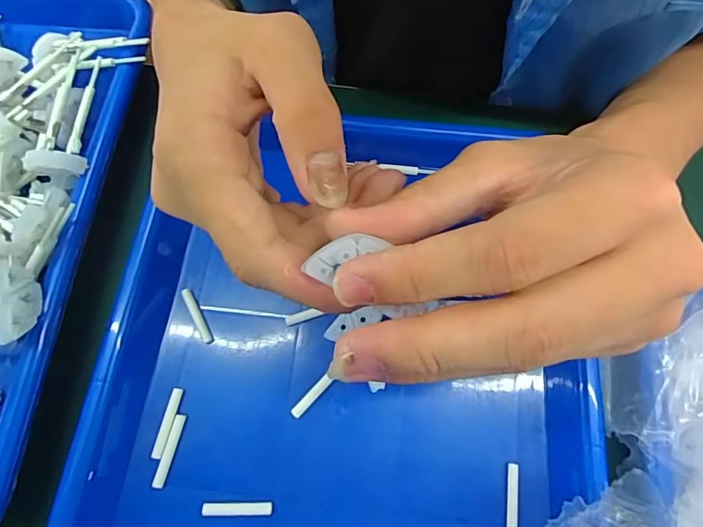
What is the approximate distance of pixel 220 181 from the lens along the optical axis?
146 millimetres

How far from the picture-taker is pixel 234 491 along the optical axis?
0.255m

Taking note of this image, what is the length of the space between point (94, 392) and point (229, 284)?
0.272 feet

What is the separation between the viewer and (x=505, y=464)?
0.827ft

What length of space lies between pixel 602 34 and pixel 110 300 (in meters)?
0.309

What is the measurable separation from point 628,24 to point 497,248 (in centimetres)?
16.2

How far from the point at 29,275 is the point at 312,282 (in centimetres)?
17.8

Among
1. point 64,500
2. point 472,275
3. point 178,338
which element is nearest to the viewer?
point 472,275

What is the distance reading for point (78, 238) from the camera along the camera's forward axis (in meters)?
0.265

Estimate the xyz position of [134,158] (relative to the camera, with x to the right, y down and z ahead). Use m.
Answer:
(-0.138, -0.069, 0.301)

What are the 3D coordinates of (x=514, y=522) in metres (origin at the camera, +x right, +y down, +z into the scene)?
(0.080, 0.123, 0.243)

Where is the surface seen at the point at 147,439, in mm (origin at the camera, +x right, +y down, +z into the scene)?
(-104, 88, 260)

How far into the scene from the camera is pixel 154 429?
26.2 cm

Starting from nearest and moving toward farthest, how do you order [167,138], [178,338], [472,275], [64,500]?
[472,275], [167,138], [64,500], [178,338]

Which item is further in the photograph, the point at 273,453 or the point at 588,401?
the point at 273,453

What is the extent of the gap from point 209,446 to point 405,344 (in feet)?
0.582

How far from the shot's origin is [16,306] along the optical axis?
0.237 meters

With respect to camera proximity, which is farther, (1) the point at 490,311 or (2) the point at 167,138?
(2) the point at 167,138

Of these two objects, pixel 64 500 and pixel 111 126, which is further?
pixel 111 126

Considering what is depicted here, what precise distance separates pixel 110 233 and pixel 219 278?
0.073m

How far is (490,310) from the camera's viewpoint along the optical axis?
0.125 meters

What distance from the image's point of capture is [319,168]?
0.148 metres

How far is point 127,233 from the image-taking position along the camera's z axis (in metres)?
0.302
